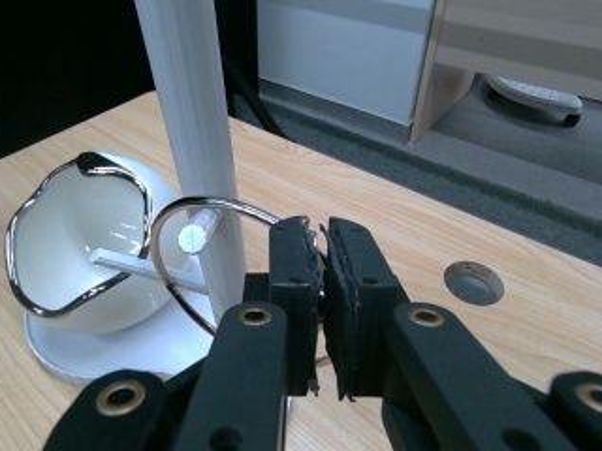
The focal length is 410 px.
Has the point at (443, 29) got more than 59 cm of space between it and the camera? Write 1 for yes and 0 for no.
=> 1
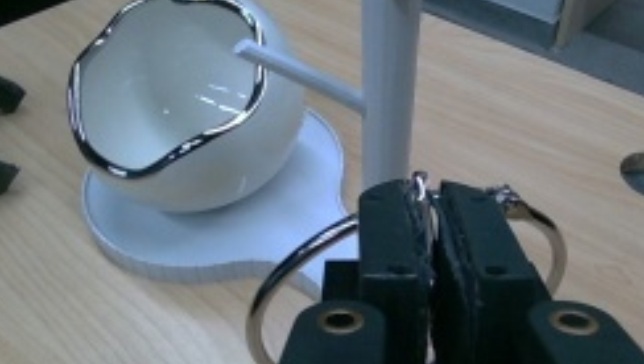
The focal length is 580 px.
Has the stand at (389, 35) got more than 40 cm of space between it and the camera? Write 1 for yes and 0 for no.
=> 0
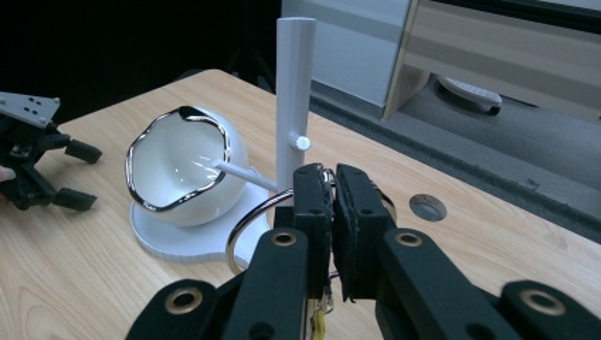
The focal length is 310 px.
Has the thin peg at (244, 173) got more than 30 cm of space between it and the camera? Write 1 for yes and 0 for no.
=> 0
